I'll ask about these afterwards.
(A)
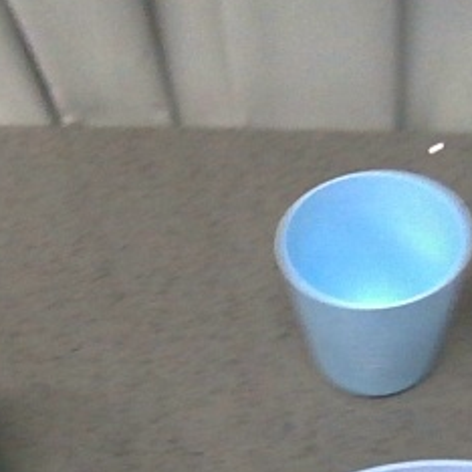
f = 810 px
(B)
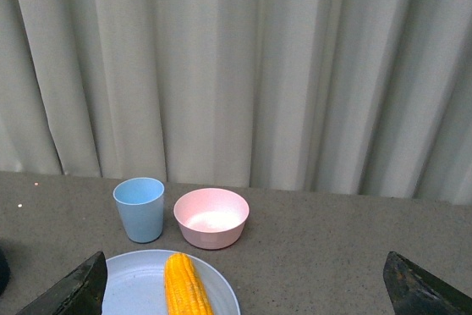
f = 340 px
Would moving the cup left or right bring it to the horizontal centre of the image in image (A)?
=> Left.
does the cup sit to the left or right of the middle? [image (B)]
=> Left.
